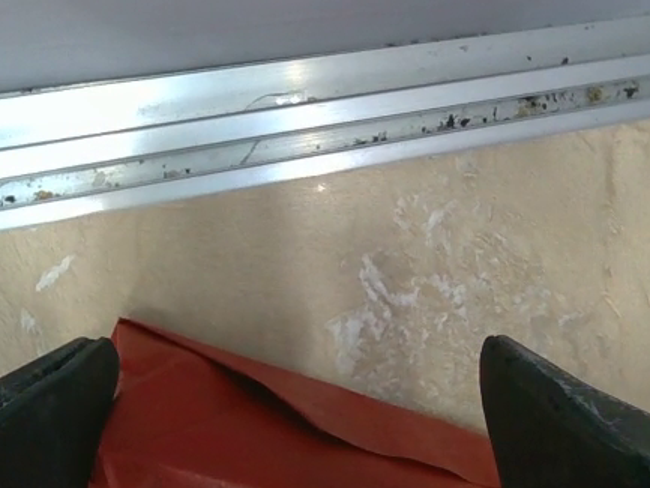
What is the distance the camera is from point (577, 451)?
0.092 m

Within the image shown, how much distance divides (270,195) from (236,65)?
7.0 cm

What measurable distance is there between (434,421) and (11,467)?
0.559ft

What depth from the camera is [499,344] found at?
139 mm

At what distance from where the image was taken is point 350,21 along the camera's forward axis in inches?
9.64

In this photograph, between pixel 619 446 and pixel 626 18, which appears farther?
pixel 626 18

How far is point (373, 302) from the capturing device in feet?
0.763

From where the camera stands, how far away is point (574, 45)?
295mm

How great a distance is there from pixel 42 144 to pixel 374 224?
0.118 metres

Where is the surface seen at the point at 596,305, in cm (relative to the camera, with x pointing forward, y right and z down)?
(25.9, 11.0, 2.5)

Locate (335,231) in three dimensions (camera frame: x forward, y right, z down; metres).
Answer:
(0.226, 0.004, -0.004)

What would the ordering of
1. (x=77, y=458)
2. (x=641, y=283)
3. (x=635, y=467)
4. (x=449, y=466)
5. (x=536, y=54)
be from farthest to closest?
(x=536, y=54) > (x=641, y=283) > (x=449, y=466) > (x=77, y=458) > (x=635, y=467)

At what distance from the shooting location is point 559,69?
0.267 meters

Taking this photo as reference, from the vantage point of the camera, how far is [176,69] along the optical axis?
254 millimetres

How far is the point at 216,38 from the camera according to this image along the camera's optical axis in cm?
23.5

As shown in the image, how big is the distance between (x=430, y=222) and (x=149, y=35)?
118mm

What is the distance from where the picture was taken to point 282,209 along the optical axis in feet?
0.724

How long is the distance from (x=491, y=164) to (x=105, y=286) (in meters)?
0.143

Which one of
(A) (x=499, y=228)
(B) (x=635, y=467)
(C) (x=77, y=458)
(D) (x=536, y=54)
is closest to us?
(B) (x=635, y=467)

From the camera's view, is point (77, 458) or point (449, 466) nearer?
point (77, 458)

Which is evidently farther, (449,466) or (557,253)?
(557,253)

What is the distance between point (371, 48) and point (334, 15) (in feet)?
0.134

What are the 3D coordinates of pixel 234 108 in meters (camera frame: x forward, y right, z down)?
(0.255, -0.035, -0.053)
